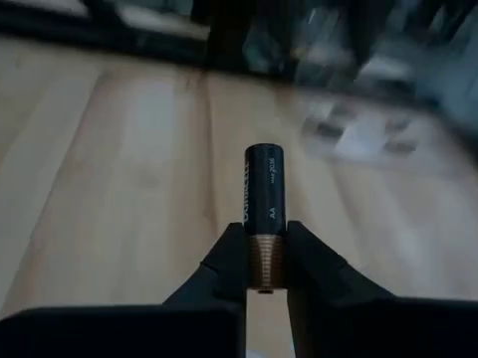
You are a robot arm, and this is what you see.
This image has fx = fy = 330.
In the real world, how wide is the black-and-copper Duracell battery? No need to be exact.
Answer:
Roughly 13 mm
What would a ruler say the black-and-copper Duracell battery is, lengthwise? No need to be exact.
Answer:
Roughly 50 mm
